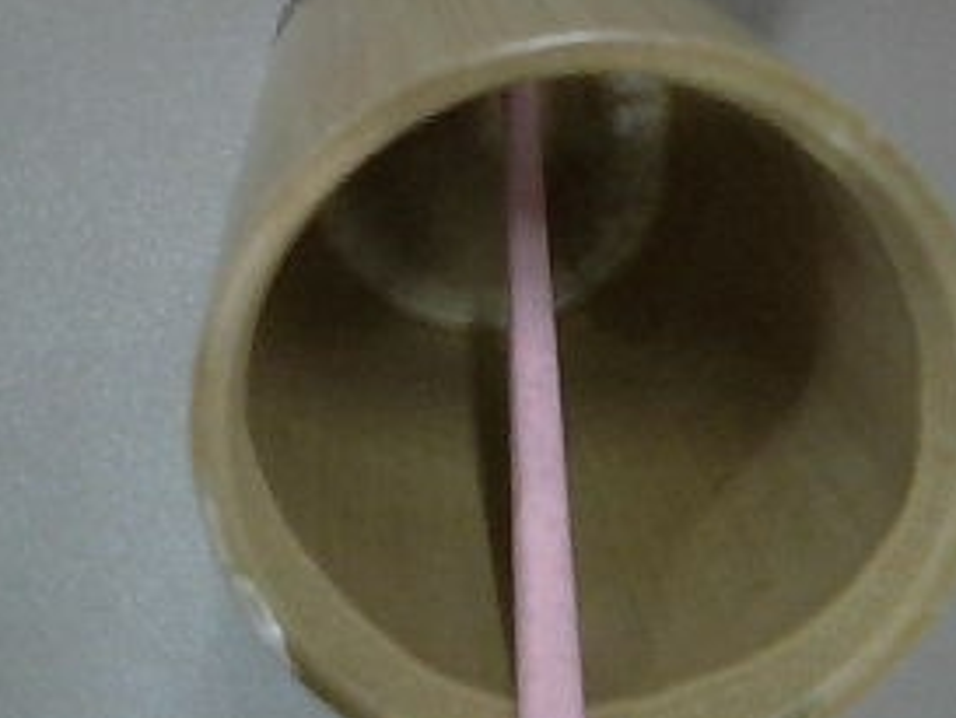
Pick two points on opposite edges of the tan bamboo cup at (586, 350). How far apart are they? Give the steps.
True size ≈ 7.8 cm
Endpoints: (328, 697), (792, 74)
Size in the image = √((792 − 328)² + (697 − 74)²) = 777 px
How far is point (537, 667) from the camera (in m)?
0.160
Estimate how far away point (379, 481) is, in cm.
21.2
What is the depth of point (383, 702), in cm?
16.6
